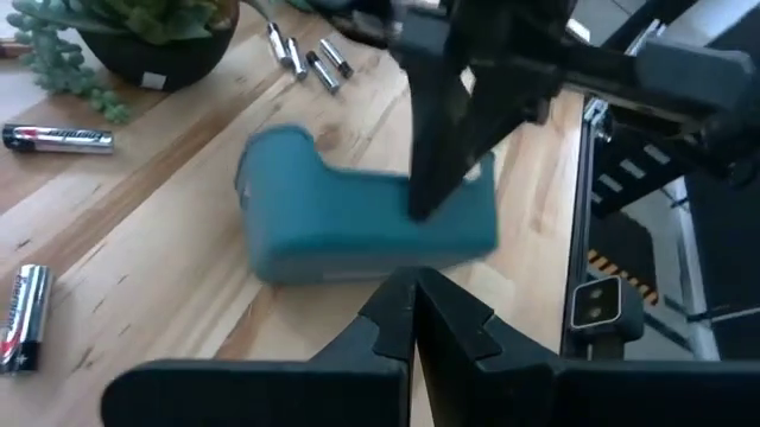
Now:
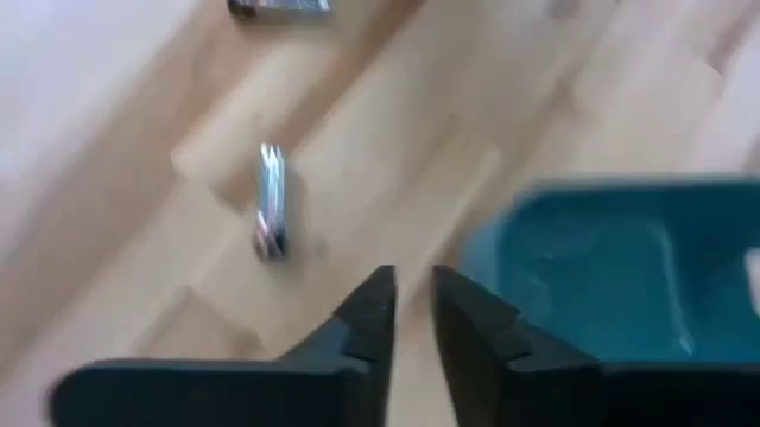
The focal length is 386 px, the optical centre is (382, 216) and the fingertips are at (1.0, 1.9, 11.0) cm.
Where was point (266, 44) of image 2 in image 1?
[47, 175]
